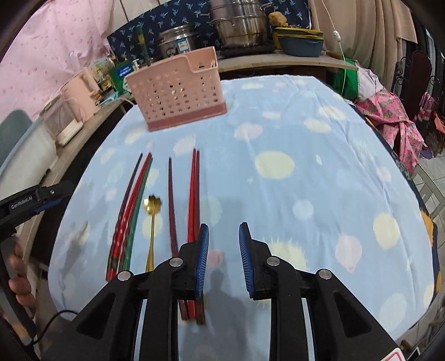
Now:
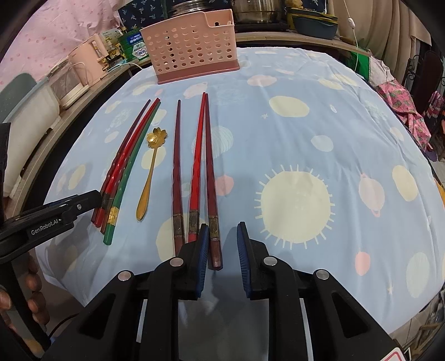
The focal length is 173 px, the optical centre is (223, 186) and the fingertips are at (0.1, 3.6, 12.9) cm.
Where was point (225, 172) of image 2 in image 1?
[215, 247]
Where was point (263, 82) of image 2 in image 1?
[249, 134]
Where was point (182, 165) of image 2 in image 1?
[178, 238]
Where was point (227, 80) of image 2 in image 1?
[214, 132]
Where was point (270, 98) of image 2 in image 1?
[256, 156]
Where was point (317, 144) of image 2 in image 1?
[297, 212]
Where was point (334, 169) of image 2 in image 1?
[312, 235]
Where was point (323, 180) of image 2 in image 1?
[301, 247]
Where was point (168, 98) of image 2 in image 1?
[159, 154]
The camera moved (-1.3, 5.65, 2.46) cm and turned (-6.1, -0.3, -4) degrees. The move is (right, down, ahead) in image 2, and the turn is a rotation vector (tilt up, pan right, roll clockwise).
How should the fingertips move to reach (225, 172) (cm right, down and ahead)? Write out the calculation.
Match in image 1: (215, 247)
Lens distortion: small
With the camera's turn undone = (215, 247) rotated by (6.1, 0.3, 4) degrees = (213, 226)
Disparity in y = 226 - 172 = 54 px
Pixels from centre = 226 - 186 = 40 px
Depth = (focal length * move down - pixels from centre * move ahead) / disparity = (173 * 5.65 - 40 * 2.46) / 54 = (977.45 - 98.4) / 54 = 879.05 / 54 = 16.3 cm
Right of the camera = (x - centre x) * depth / focal length = (225 - 223) * 16.3 / 173 = 0.2 cm
Down from the camera = (y - centre y) * depth / focal length = (172 - 186) * 16.3 / 173 = -1.3 cm
Offset = (right, down, depth) - fingertips = (0.2, -1.3, 16.3) - (0.1, 3.6, 12.9) = (0.1, -4.9, 3.4) cm
Between the fingers? no
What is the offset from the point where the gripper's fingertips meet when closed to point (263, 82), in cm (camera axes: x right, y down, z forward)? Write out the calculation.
Match in image 1: (249, 134)
Lens distortion: too large to triangulate
Estimated depth ≈ 23.7 cm
Right of the camera ≈ 6.4 cm
Down from the camera ≈ -16.9 cm
Offset = (right, down, depth) - fingertips = (6.4, -16.9, 23.7) - (0.1, 3.6, 12.9) = (6.3, -20.5, 10.8) cm
Between the fingers? no
